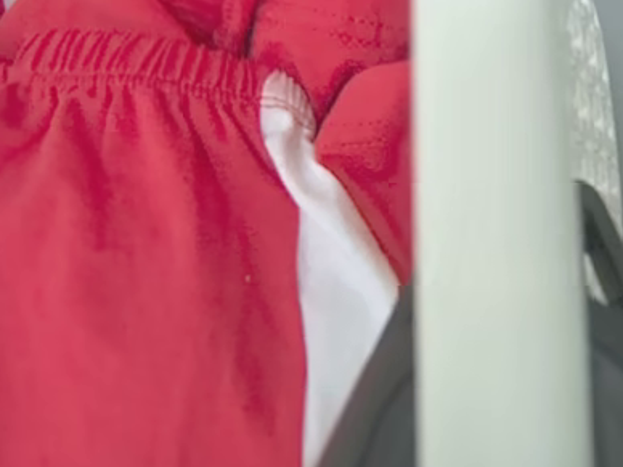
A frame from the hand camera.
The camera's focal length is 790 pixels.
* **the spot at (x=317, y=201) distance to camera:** 0.16 metres
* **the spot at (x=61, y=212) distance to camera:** 0.17 metres
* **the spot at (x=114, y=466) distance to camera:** 0.17 metres
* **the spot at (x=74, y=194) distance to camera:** 0.17 metres
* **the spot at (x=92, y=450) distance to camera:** 0.17 metres
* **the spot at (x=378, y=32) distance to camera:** 0.17 metres
